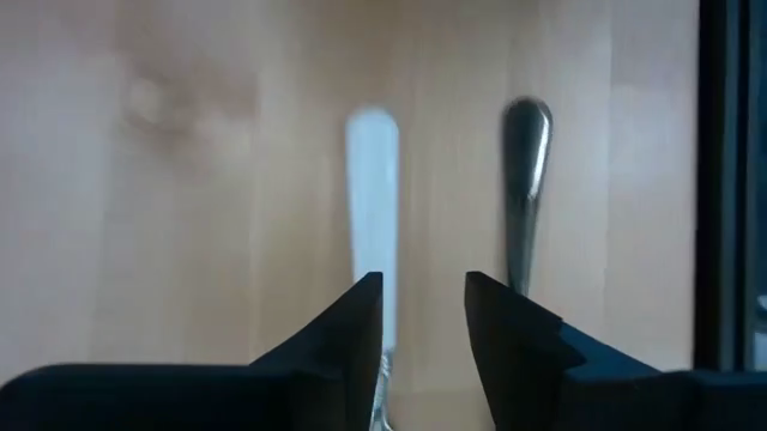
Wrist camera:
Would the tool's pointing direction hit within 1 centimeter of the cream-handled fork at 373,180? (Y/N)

N

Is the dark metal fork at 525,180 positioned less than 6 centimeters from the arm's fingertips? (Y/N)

N

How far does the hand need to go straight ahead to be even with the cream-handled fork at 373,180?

About 5.1 centimeters along the axis.

